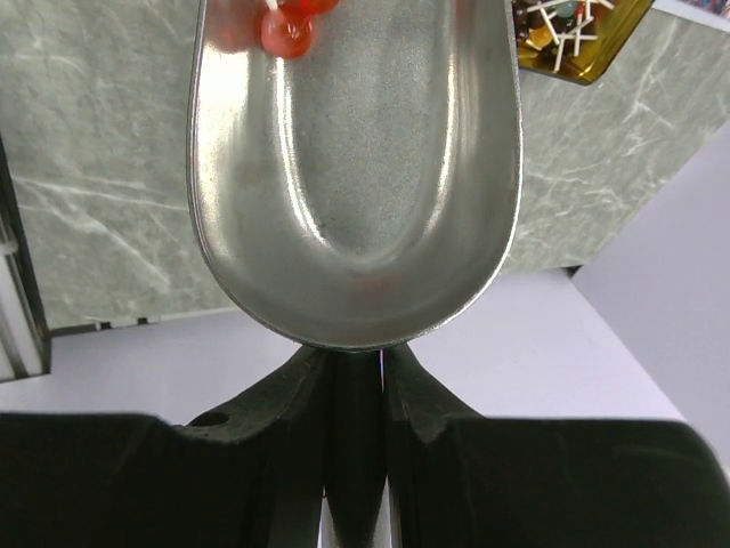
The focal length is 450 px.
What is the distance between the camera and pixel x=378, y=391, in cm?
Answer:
10.8 centimeters
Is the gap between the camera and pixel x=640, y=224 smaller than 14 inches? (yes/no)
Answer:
No
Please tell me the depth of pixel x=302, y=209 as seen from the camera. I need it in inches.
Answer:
4.9 inches
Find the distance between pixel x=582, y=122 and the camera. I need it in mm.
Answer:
426 millimeters
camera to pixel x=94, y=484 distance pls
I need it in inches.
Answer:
1.2 inches
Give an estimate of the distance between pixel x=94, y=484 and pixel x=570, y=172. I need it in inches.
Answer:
20.8 inches
